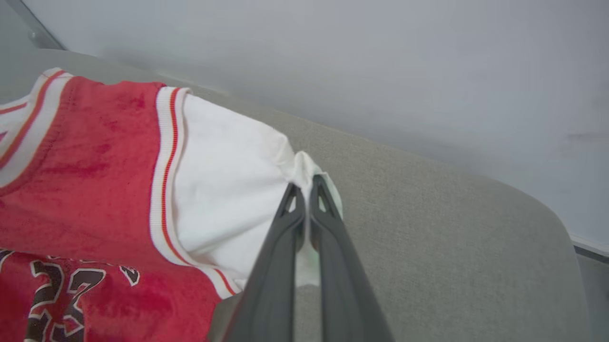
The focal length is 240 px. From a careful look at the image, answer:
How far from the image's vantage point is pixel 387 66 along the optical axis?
412 millimetres

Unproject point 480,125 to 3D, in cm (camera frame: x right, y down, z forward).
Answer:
(35.0, -8.4, 44.8)

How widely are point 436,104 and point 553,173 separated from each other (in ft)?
1.069

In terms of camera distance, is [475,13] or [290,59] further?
[290,59]

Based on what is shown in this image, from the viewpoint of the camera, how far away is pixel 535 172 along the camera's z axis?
0.493 meters

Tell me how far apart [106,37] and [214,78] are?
0.300 meters

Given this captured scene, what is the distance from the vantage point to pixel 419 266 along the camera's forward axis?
27.8 centimetres

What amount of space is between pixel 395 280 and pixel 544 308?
0.684ft

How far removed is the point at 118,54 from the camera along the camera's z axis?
1.950 feet

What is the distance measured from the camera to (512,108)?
40.0 centimetres

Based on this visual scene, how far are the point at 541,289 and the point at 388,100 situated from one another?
0.377 m

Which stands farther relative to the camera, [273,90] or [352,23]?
[273,90]

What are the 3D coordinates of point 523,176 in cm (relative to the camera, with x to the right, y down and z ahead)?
(50.7, 2.1, 51.4)

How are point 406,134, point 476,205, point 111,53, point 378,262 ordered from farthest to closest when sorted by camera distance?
1. point 111,53
2. point 406,134
3. point 476,205
4. point 378,262

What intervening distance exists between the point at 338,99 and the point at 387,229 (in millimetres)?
306

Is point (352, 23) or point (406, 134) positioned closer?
point (352, 23)

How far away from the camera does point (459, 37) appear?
1.117ft

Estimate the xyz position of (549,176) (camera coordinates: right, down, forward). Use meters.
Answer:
(0.550, 0.019, 0.491)

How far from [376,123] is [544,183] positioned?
416mm

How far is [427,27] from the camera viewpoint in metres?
0.343

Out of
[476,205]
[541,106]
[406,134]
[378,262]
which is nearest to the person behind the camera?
[378,262]

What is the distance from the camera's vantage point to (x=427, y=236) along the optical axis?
30.0 centimetres

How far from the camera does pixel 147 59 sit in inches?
22.71
